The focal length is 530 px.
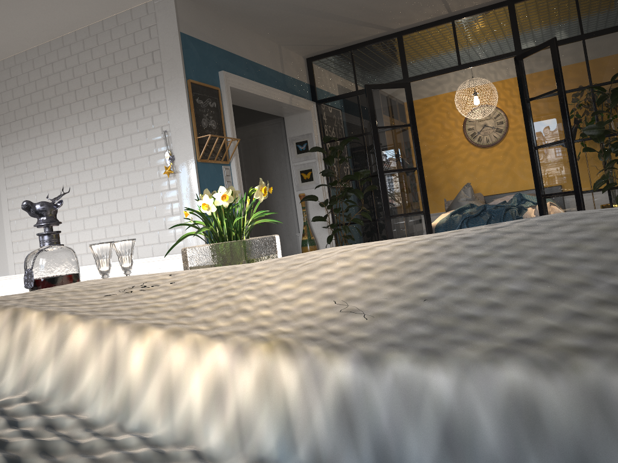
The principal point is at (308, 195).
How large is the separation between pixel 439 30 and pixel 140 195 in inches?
163

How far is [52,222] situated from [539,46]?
223 inches

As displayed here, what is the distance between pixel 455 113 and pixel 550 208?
352cm

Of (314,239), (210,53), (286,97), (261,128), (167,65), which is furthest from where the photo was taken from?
(261,128)

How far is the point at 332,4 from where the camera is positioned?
18.8 ft

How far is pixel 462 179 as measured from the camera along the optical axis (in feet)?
30.0

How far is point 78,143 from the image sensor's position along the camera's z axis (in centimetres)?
546

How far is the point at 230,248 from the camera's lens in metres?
1.50

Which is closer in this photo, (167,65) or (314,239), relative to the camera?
(167,65)

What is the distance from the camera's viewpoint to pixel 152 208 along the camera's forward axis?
5.04 metres

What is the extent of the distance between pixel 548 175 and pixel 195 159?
3.90m

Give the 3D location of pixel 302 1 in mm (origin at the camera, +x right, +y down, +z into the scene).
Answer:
(-66, -2008, 5534)

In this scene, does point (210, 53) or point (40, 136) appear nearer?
point (210, 53)

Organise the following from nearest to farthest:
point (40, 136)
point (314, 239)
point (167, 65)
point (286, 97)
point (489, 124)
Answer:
point (167, 65)
point (40, 136)
point (286, 97)
point (314, 239)
point (489, 124)

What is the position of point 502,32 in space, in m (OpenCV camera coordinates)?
(2.29, -1.92, 6.32)

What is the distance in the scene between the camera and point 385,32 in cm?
682

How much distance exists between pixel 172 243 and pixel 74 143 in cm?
159

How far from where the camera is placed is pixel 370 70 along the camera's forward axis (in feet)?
23.1

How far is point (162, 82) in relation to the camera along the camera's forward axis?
498cm

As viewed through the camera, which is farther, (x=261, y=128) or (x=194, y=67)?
(x=261, y=128)

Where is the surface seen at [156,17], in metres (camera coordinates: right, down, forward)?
(-1.43, -1.67, 5.00)

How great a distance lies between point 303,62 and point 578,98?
11.4ft

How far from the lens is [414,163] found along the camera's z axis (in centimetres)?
672
